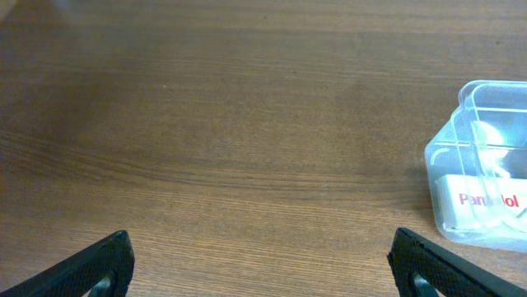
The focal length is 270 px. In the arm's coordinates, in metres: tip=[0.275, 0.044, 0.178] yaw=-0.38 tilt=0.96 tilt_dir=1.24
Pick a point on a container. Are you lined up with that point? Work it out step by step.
Container: at (476, 149)
Where the gripper would land if lowered straight down: (275, 276)
Gap right in the image ≈ 0.163 m
Gap up in the image ≈ 0.087 m
Image right, in the arm's axes = (cos(yaw), sin(yaw)) = (cos(-0.38), sin(-0.38)) = (0.929, -0.371)
Image up, in the arm's axes = (-sin(yaw), cos(yaw)) = (0.371, 0.929)
Move = gap right × image right + gap up × image up = 0.163 × (0.929, -0.371) + 0.087 × (0.371, 0.929) = (0.184, 0.020) m
New position = tip + move = (0.275, 0.044) + (0.184, 0.020) = (0.459, 0.064) m
Distance to move = √(0.184² + 0.020²) = 0.185 m
Lined up (within 0.02 m)? 0.185 ≥ 0.02, so no
